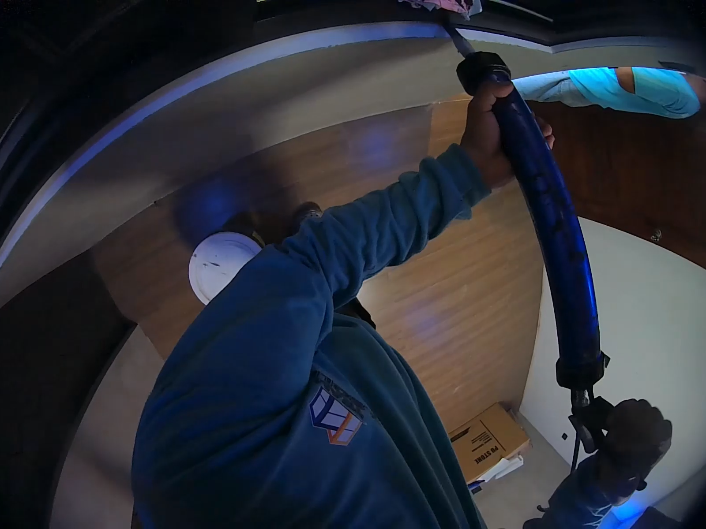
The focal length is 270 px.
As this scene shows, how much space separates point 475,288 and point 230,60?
1.856 meters

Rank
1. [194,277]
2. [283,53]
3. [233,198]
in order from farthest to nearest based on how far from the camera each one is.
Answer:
[233,198] → [194,277] → [283,53]

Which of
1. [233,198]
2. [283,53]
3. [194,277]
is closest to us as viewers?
[283,53]

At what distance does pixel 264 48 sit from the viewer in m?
0.215

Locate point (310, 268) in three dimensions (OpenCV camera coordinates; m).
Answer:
(-0.041, 0.004, 0.259)

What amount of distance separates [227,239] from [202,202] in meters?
0.435

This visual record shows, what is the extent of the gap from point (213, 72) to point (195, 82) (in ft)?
0.075

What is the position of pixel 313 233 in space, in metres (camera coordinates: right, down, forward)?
(-0.041, -0.032, 0.275)

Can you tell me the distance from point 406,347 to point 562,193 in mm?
1755

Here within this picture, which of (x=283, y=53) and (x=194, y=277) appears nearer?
(x=283, y=53)

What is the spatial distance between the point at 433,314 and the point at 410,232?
5.152 feet

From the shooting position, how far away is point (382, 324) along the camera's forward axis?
1645 millimetres

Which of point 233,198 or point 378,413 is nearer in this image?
point 378,413

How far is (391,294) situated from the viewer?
1564 millimetres

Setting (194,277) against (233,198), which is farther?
(233,198)

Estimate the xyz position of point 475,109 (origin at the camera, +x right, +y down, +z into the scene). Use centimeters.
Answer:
(12.9, -16.4, 22.9)

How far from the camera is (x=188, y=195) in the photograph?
1.114 meters

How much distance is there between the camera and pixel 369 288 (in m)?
1.499

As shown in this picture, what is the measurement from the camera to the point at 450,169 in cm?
24.6

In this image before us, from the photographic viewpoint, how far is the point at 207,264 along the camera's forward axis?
0.879 m

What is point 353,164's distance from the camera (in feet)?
4.026

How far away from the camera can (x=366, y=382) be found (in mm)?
309

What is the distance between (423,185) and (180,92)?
28.9 cm
